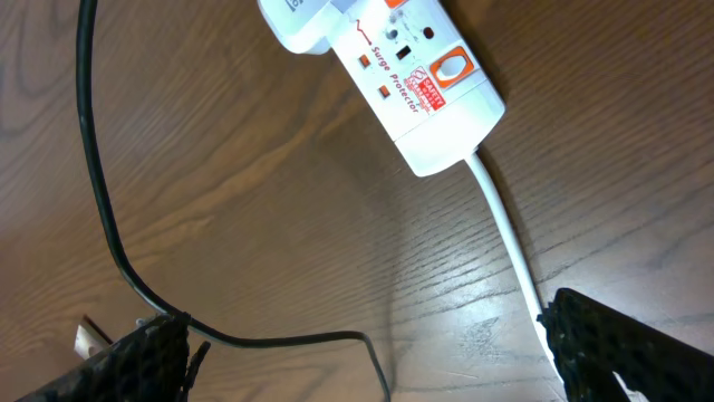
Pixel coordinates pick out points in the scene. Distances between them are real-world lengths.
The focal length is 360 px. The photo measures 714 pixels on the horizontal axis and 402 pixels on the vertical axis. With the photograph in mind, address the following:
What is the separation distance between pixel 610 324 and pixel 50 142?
1.780 feet

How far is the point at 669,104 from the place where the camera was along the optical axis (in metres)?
0.188

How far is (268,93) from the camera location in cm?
28.2

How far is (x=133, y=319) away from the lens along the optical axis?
46.5 centimetres

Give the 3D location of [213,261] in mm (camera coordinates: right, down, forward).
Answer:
(-143, 64, 368)

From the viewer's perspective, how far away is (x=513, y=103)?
0.218m

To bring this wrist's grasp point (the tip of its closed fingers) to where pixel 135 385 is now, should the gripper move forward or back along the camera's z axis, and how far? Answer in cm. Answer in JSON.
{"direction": "back", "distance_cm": 1.9}

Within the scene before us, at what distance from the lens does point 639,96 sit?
0.192 m

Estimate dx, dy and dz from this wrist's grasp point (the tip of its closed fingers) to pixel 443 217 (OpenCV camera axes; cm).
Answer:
(6.3, -2.2, 16.0)

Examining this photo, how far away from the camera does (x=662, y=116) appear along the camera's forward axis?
0.624ft

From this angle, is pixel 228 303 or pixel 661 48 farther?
pixel 228 303

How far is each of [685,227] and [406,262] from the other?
0.550 ft

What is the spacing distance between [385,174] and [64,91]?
14.36 inches

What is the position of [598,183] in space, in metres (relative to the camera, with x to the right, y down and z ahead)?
(0.144, -0.009, 0.211)

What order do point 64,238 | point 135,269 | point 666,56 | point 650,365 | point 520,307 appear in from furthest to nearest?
point 64,238, point 135,269, point 520,307, point 666,56, point 650,365

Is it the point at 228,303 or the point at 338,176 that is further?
the point at 228,303

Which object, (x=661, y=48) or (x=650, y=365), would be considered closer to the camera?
(x=650, y=365)

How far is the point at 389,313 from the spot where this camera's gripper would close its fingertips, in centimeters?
21.4

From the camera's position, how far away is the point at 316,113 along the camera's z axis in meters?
0.271

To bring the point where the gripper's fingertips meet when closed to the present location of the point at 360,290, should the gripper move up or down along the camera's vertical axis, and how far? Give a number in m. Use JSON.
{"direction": "down", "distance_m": 0.042}

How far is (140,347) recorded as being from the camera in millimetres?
76

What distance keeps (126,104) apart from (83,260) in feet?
0.821

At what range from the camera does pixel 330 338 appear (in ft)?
1.091

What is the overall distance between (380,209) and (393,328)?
106 mm

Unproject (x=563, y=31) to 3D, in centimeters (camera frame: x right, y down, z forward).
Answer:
(11.5, -9.2, 19.7)

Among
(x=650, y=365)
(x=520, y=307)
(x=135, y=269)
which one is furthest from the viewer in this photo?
(x=135, y=269)

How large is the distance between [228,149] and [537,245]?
25.4 cm
